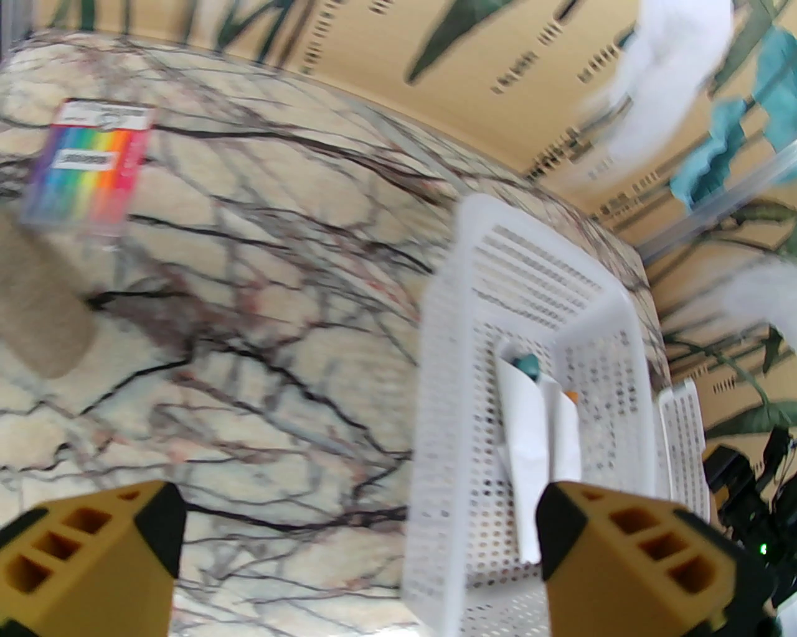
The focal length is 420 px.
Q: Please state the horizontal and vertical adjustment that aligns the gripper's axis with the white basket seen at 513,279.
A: Right by 15.7 centimetres / down by 6.3 centimetres
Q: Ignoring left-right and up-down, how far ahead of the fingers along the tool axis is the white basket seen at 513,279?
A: Roughly 27.0 centimetres
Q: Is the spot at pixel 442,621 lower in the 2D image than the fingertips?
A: Yes
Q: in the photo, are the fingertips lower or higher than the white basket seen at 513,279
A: Lower
